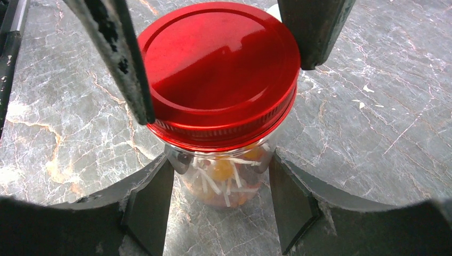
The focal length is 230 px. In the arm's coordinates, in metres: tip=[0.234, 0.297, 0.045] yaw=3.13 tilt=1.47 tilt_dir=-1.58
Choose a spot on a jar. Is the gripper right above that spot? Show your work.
Jar: pixel (220, 53)
Where the gripper would land: (222, 154)
Gap right in the image: about -0.002 m
Gap up in the image: about -0.001 m
Image right, in the arm's axes = (cos(yaw), sin(yaw)) = (cos(3.13), sin(3.13)) = (-1.000, 0.012)
Image up, in the arm's axes = (-sin(yaw), cos(yaw)) = (-0.012, -1.000)
Move = gap right * image right + gap up * image up = -0.002 * (-1.000, 0.012) + (-0.001) * (-0.012, -1.000) = (0.002, 0.001) m
Goal = tip + move = (0.234, 0.297) + (0.002, 0.001) = (0.236, 0.298) m
Length of the move = sqrt(0.002^2 + 0.001^2) = 0.002 m
Lined up (within 0.02 m)? 0.002 < 0.02, so yes
